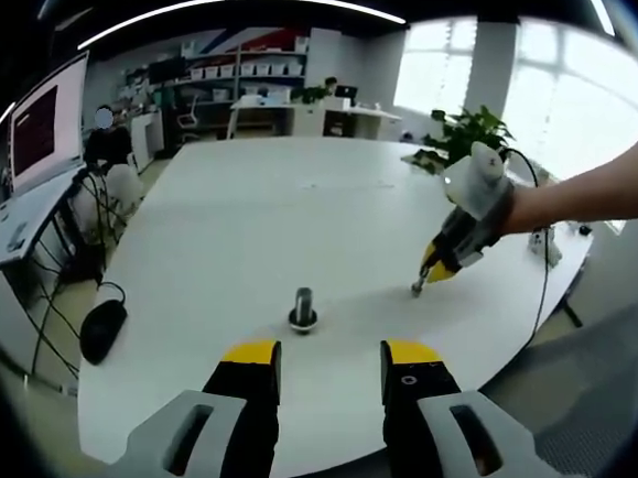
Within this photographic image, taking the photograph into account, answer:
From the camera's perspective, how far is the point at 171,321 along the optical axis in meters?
0.263

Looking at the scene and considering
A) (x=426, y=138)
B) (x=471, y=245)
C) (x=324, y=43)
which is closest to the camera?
(x=471, y=245)

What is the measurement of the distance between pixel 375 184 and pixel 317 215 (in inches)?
10.76

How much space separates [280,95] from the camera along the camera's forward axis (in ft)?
9.228

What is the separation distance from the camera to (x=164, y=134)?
10.343 feet

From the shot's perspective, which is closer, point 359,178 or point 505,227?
point 505,227

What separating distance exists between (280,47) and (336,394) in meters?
5.791

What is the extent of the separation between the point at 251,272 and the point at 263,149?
68.2cm

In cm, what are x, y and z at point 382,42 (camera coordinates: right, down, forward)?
(131.7, -420.4, 352.1)

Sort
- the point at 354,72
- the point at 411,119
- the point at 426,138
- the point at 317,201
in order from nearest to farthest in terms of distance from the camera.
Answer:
the point at 317,201, the point at 426,138, the point at 411,119, the point at 354,72

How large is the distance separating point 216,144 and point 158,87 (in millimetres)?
3609

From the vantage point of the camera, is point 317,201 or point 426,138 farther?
point 426,138

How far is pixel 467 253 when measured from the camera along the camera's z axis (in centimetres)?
24.7

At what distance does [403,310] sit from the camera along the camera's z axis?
1.050 ft

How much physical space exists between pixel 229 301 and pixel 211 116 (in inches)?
209.35

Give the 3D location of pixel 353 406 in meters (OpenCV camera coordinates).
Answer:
(0.036, 0.184, 0.206)

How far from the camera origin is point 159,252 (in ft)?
1.190

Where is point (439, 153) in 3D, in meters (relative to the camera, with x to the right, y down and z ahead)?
(0.491, -0.352, 0.823)

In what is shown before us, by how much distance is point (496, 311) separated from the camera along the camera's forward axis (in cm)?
31.7

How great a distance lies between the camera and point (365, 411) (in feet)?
0.660

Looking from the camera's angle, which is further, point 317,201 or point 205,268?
point 317,201

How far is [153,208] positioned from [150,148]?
12.191 ft

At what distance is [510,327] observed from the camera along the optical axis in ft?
0.936
